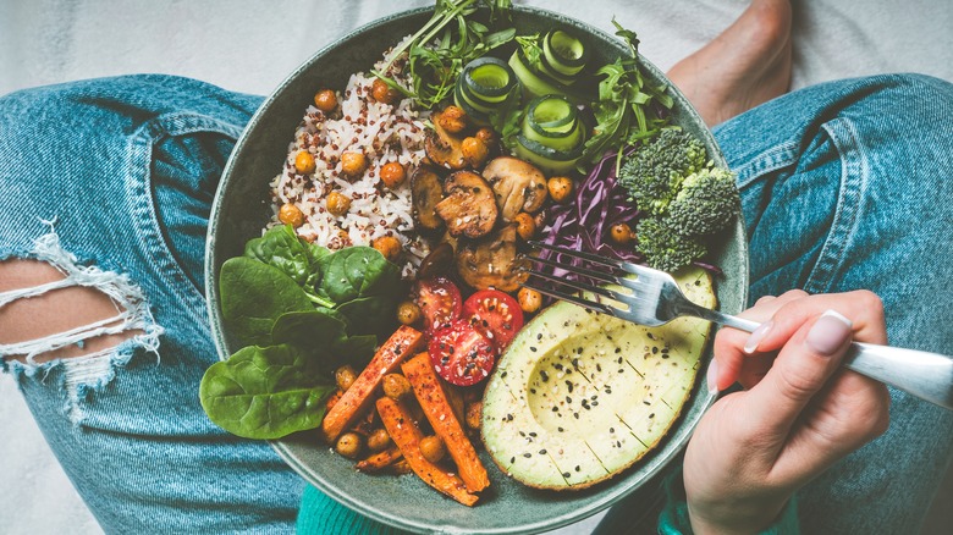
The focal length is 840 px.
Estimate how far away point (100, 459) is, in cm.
40.4
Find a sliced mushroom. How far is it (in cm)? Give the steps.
Position in the image: (491, 262)
Edge pixels: (457, 263), (523, 260)
Apparent span = √((523 - 457)² + (263 - 260)²) = 66 px
Actual span ≈ 2.9 cm
Depth = focal length · actual span / apparent span = 840 · 2.9 / 66 = 36.9 cm
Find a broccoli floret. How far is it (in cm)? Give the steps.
Position in the image: (661, 169)
Edge pixels: (632, 198), (693, 137)
Apparent span = √((693 - 632)² + (198 - 137)²) = 86 px
Actual span ≈ 3.5 cm
Depth = focal length · actual span / apparent span = 840 · 3.5 / 86 = 34.2 cm
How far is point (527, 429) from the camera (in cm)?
34.1
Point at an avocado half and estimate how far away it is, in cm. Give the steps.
Position in the image: (591, 390)
Edge pixels: (491, 456), (714, 304)
Apparent span = √((714 - 491)² + (456 - 304)²) = 270 px
Actual span ≈ 11.0 cm
Depth = focal length · actual span / apparent span = 840 · 11.0 / 270 = 34.2 cm
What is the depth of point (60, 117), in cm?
39.0
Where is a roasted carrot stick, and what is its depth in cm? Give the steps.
Position in the image: (445, 420)
Edge pixels: (412, 358), (481, 489)
Apparent span = √((481 - 412)² + (489 - 358)²) = 148 px
Actual span ≈ 6.1 cm
Depth = focal length · actual span / apparent span = 840 · 6.1 / 148 = 34.6 cm
